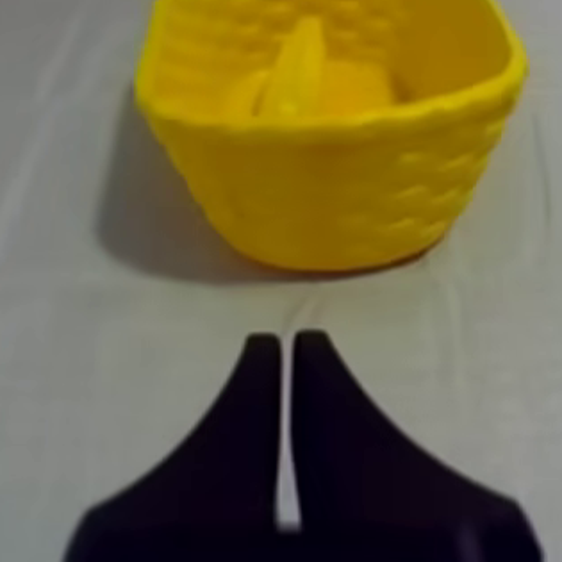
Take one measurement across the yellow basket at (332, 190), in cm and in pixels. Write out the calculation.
Physical span ≈ 17.5 cm
Opposite edges: (136, 97), (516, 97)
Span in the image = 516 - 136 = 380 px
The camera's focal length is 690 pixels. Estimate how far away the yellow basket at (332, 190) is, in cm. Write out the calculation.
Distance = focal length * physical span / span in the image = 690 * 17.5 / 380 = 31.8 cm
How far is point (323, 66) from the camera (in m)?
0.51
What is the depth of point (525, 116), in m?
0.47
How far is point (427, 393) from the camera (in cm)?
31.2
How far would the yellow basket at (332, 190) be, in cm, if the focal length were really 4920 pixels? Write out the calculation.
Distance = focal length * physical span / span in the image = 4920 * 17.5 / 380 = 226.6 cm
